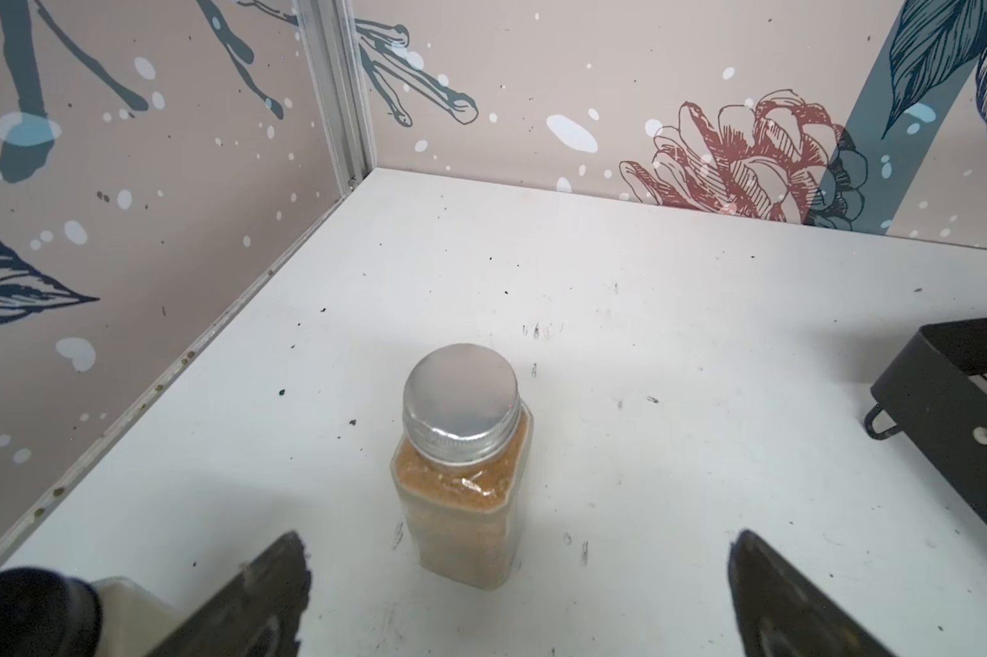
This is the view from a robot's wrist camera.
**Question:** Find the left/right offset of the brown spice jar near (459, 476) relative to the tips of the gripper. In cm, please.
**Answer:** Around 1.9 centimetres to the left.

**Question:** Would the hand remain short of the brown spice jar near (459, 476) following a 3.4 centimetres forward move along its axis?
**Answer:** yes

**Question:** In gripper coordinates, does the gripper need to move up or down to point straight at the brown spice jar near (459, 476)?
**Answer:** Move down.

